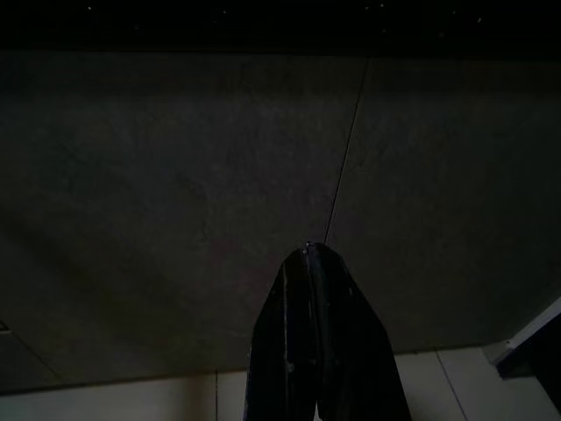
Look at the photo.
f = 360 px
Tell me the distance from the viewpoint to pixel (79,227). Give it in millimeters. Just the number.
405
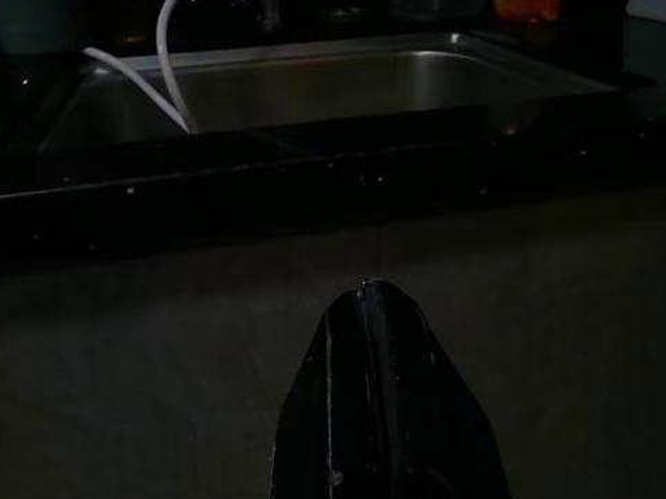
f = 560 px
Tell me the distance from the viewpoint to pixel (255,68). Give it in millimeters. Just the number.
709
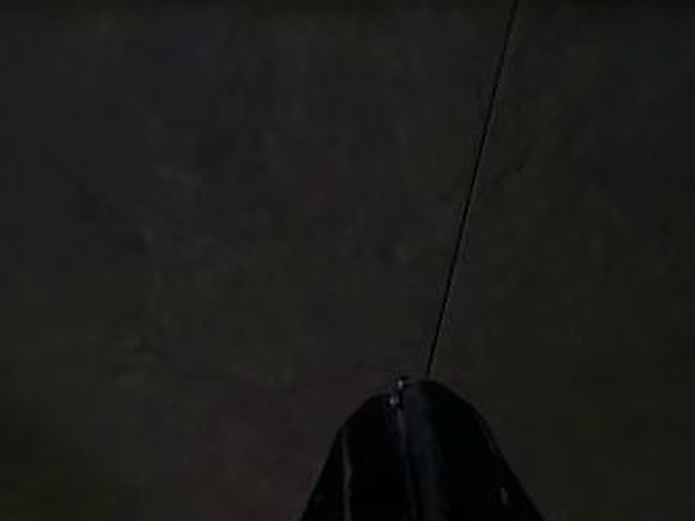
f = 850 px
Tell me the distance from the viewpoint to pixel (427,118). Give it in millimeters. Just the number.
367
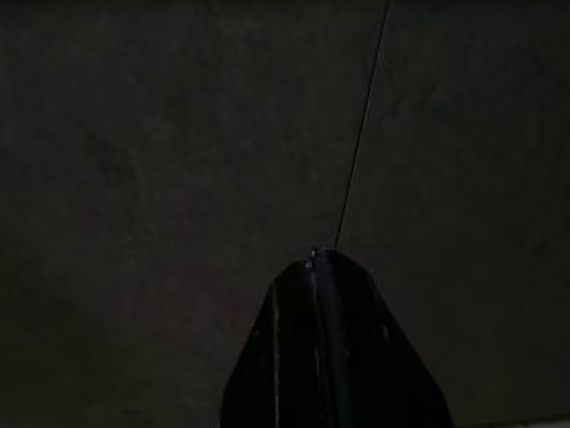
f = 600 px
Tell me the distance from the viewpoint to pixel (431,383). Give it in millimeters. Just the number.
78
